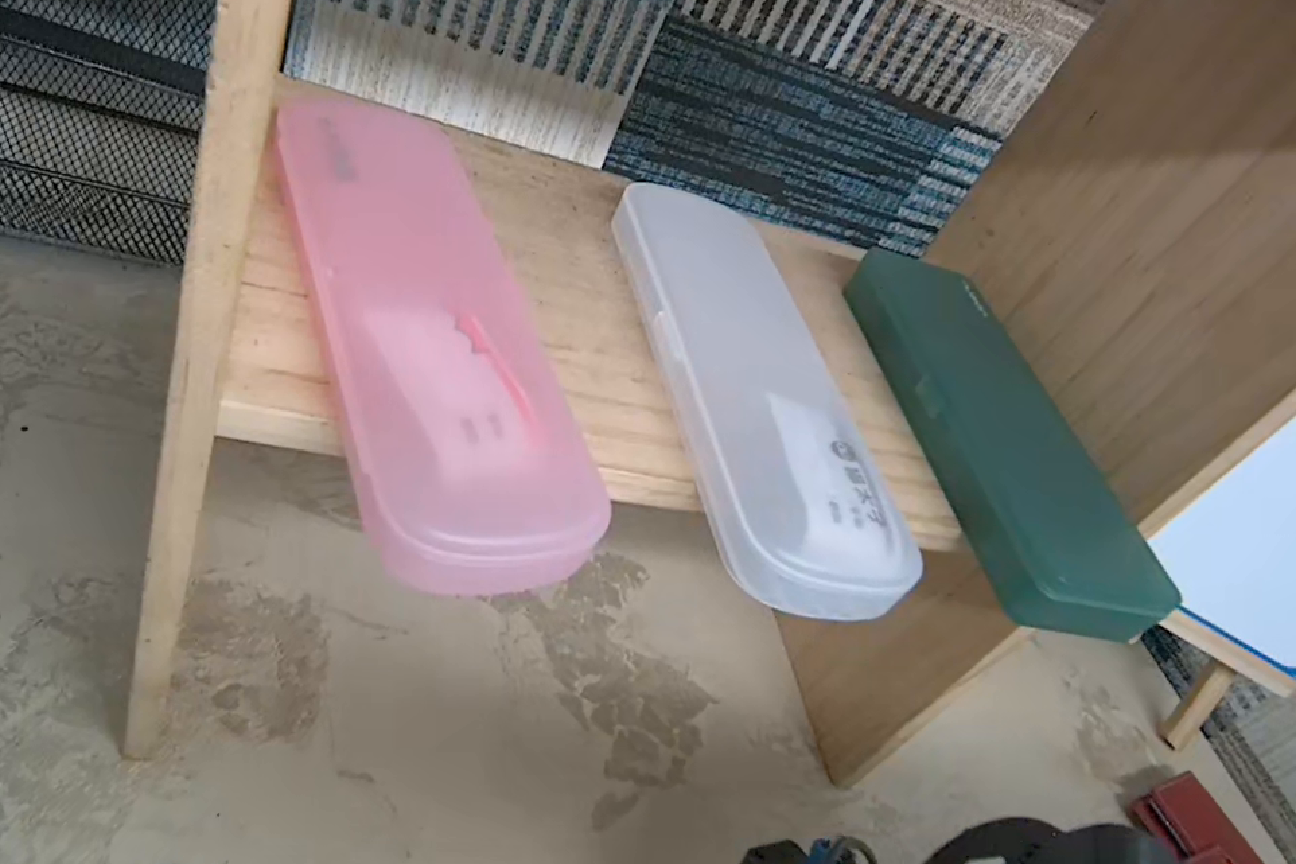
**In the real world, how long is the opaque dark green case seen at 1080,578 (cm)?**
19.7 cm.

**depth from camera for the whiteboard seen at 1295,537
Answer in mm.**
605 mm.

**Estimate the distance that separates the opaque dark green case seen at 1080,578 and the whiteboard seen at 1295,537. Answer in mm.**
403 mm.

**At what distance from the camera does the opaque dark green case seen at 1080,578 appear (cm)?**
33.5 cm.

